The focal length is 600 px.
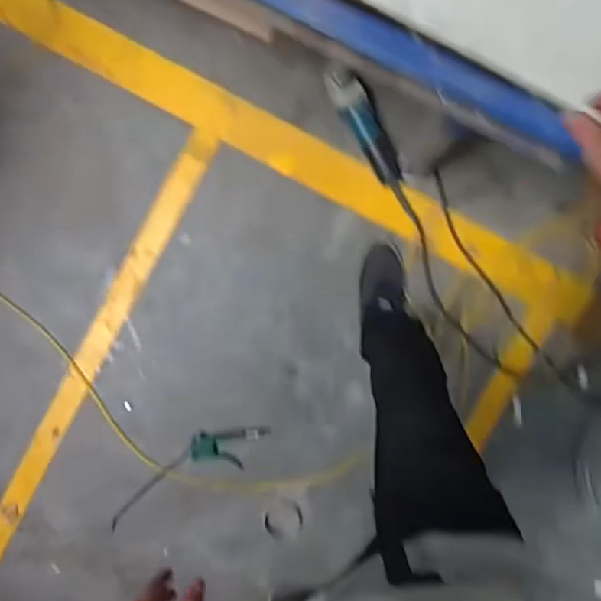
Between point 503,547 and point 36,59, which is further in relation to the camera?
point 36,59

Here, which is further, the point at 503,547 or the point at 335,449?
the point at 335,449

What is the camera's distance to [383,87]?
125.8cm

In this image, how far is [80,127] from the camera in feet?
4.452

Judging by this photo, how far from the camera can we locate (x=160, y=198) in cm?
135.9

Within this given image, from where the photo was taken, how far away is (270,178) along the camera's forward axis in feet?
4.224

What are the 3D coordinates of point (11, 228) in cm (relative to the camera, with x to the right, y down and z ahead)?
(-67.0, -16.8, 138.6)

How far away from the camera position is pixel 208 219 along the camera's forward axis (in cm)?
133.4

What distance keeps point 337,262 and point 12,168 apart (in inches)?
30.72

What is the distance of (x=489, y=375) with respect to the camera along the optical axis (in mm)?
1335

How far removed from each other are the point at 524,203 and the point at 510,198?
0.107 ft

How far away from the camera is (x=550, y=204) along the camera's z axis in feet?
4.286

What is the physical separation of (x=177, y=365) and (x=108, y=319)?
19.2 cm

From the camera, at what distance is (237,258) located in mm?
1333

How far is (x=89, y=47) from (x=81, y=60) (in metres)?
0.034

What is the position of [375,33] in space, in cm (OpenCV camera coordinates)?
(9.8, -34.9, 77.9)

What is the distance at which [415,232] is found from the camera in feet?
4.316

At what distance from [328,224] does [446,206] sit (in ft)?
0.883

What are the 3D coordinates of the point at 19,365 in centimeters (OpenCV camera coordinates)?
(-66.6, 15.3, 141.6)

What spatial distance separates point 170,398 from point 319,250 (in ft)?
1.578
